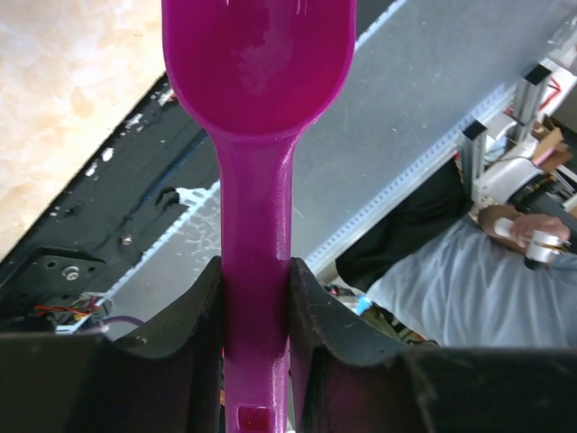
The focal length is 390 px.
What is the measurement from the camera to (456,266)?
1.077 m

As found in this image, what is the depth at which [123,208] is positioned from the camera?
321 millimetres

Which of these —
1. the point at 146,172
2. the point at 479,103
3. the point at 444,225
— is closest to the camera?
the point at 146,172

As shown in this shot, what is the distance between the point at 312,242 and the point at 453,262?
59.4 centimetres

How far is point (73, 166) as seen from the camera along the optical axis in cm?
26.2

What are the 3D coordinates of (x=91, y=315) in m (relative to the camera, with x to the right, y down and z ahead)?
(-0.211, 0.106, 0.401)

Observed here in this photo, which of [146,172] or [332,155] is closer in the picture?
[146,172]

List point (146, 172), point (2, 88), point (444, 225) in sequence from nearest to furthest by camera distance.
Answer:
point (2, 88) → point (146, 172) → point (444, 225)

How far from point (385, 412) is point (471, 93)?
0.637m

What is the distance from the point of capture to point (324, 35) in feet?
0.353

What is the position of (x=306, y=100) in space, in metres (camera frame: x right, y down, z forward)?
(0.005, -0.033, 0.111)

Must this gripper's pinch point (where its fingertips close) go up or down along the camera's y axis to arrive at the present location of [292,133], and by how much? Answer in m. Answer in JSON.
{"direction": "up", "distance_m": 0.043}

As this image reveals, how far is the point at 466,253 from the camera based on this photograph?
1.086m

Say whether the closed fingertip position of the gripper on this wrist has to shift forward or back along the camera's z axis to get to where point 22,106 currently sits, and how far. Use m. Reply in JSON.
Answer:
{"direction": "forward", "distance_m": 0.063}

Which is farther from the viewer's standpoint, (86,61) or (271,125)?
(86,61)

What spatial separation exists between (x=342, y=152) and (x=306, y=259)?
0.265 metres

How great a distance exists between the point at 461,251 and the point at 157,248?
0.924 metres

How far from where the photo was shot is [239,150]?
4.61 inches

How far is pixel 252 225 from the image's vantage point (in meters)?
0.122

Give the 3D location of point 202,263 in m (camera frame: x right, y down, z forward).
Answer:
(-0.106, 0.058, 0.471)

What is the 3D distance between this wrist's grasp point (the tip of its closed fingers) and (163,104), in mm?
175

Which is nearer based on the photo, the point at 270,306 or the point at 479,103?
the point at 270,306

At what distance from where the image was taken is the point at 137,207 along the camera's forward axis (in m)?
0.328

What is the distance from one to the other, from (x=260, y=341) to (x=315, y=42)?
0.311ft

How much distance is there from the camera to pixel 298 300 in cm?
10.6

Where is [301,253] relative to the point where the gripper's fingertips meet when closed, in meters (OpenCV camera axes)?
(0.032, 0.041, 0.504)

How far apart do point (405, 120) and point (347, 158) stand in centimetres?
9.6
